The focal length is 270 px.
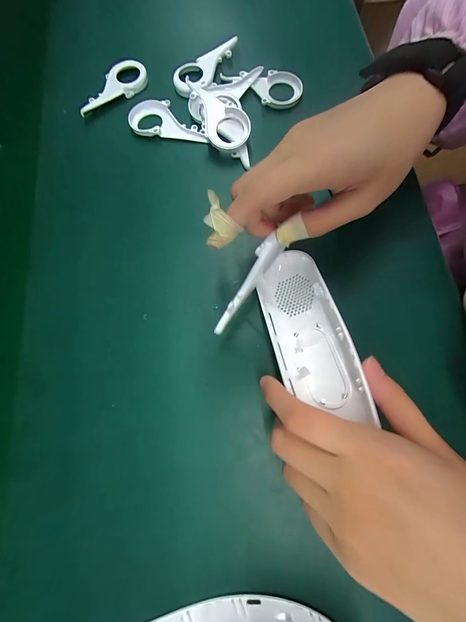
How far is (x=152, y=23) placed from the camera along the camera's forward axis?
0.524 meters

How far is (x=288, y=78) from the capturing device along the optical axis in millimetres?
305

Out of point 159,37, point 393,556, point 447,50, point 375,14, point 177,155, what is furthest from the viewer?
point 159,37

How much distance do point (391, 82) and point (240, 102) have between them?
0.179 m

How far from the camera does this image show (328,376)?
0.631ft

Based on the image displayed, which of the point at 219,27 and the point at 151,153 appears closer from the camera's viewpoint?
the point at 151,153

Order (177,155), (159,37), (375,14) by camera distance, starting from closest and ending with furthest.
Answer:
(177,155)
(375,14)
(159,37)

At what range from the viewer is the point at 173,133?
11.66 inches

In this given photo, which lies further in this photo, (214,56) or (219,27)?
(219,27)

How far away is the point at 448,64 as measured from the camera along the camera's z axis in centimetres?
15.8

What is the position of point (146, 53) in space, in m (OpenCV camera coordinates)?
(-0.188, -0.558, 0.583)

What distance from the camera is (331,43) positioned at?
67.8 centimetres

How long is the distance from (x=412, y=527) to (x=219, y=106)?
0.362 meters

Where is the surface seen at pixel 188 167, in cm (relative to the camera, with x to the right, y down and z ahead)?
(-4.9, -15.9, 29.9)

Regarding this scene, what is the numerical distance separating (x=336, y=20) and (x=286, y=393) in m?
0.875

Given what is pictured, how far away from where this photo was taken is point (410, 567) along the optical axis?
0.382 feet

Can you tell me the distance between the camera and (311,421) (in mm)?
151

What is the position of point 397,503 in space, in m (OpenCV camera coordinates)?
(0.075, 0.088, 0.122)

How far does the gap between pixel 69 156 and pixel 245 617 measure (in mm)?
430

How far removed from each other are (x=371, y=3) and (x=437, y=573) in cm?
77.5

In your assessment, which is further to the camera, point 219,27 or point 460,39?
point 219,27

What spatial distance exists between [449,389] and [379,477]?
127 mm

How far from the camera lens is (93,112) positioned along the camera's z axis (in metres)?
0.307
